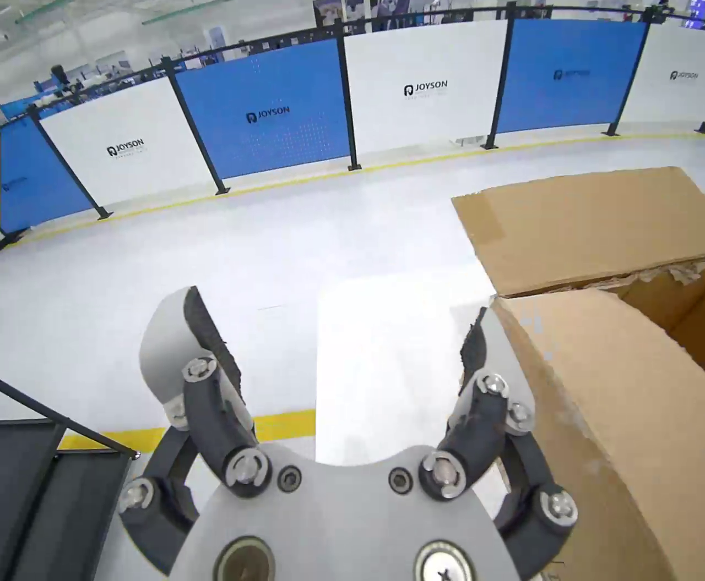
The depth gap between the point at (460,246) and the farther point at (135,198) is 1.12 m.
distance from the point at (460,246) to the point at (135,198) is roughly 3.35 m
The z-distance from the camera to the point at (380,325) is 0.42 m.
